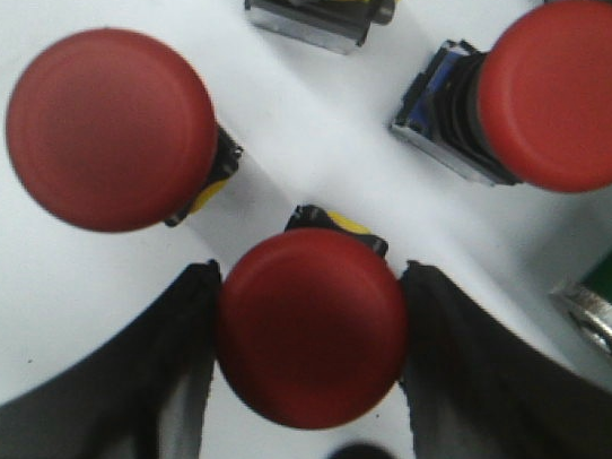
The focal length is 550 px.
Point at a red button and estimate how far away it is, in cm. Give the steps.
Location: (112, 126)
Endpoints: (65, 38), (156, 221)
Size in pixels = √((156 - 65)² + (221 - 38)²) = 204 px
Real size ≈ 3.8 cm
Depth = focal length × real size / size in pixels = 550 × 3.8 / 204 = 10.2 cm
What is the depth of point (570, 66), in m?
0.108
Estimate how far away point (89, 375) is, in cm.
7.5
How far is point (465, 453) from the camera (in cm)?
8.1
